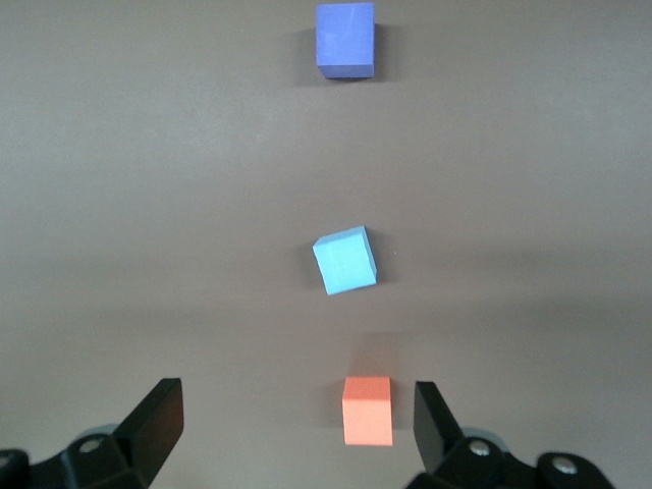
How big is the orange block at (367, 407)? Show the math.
Actual size: about 8.4 cm
Edge pixels: (367, 377), (367, 444)
Apparent size = 444 - 377 = 67 px
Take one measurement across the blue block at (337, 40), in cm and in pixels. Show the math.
Actual size: about 6.0 cm
Edge pixels: (316, 40), (373, 40)
Apparent size = 373 - 316 = 57 px
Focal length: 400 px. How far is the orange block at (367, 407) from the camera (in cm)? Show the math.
Distance from the camera = focal length * actual size / apparent size = 400 * 8.4 / 67 = 50.1 cm
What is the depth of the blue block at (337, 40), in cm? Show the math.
Distance from the camera = focal length * actual size / apparent size = 400 * 6.0 / 57 = 42.1 cm
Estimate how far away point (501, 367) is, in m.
0.52
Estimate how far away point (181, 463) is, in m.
0.62
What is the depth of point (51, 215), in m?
0.56
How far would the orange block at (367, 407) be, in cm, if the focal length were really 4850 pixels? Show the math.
Distance from the camera = focal length * actual size / apparent size = 4850 * 8.4 / 67 = 608.1 cm
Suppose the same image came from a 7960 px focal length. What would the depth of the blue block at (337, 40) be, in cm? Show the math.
Distance from the camera = focal length * actual size / apparent size = 7960 * 6.0 / 57 = 837.9 cm
